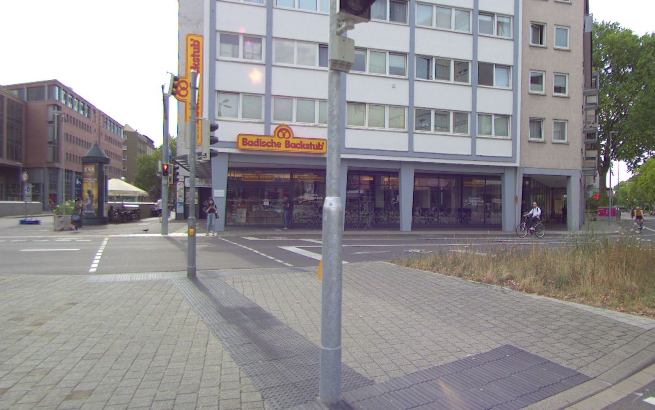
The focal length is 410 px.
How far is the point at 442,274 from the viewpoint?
7532 millimetres

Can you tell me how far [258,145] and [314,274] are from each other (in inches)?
537

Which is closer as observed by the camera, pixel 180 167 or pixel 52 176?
pixel 180 167

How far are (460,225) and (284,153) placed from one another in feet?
33.8

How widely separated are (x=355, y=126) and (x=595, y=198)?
51.9 metres

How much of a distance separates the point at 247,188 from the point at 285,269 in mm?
23648

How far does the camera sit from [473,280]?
6965 mm

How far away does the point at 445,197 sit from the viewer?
30.6 m

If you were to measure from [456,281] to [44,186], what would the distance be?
78.3m

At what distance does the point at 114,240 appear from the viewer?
1377cm

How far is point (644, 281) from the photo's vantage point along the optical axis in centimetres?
598

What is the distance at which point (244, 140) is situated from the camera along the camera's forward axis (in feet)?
66.8

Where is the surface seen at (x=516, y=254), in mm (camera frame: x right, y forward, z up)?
(4182, 8973, -1044)

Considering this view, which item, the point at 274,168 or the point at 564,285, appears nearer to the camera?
the point at 564,285

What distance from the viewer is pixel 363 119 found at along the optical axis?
866 inches

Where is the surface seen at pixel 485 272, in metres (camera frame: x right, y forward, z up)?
(2.86, 7.33, -1.17)

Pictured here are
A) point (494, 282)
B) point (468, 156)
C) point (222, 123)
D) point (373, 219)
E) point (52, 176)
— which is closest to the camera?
point (494, 282)

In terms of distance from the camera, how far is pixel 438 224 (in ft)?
74.9

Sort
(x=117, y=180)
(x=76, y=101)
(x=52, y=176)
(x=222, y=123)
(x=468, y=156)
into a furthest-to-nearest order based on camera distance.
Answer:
(x=76, y=101) → (x=52, y=176) → (x=117, y=180) → (x=468, y=156) → (x=222, y=123)

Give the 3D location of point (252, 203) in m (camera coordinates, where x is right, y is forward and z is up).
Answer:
(-5.24, 29.02, 0.10)

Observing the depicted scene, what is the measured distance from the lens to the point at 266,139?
67.5 feet

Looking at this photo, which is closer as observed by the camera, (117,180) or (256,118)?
(256,118)

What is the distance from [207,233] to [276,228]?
3916mm
